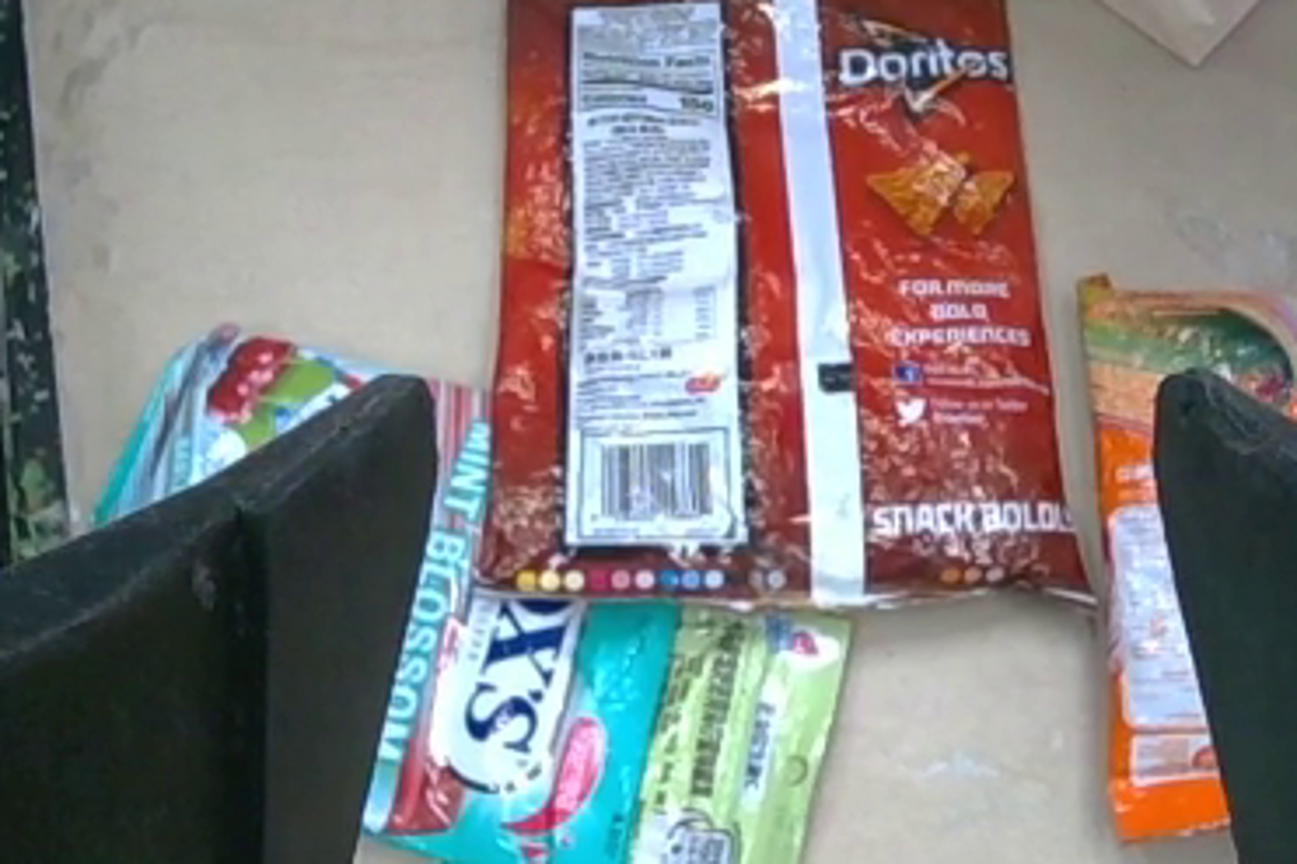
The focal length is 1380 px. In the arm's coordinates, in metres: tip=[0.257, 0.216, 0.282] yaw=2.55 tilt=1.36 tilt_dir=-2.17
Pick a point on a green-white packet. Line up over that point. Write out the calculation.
Green-white packet: at (753, 690)
Where the gripper would land: (791, 726)
Error right in the picture ≈ -0.011 m
Error up in the picture ≈ 0.009 m
Picture right, in the arm's axes = (cos(yaw), sin(yaw)) = (cos(2.55), sin(2.55)) = (-0.830, 0.558)
Picture up, in the arm's axes = (-sin(yaw), cos(yaw)) = (-0.558, -0.830)
Move = error right × picture right + error up × picture up = -0.011 × (-0.830, 0.558) + 0.009 × (-0.558, -0.830) = (0.004, -0.014) m
Target = tip + move = (0.257, 0.216) + (0.004, -0.014) = (0.261, 0.202) m
Distance to move = √(0.004² + (-0.014)²) = 0.015 m
Already lined up (within 0.02 m)? 0.015 < 0.02, so yes
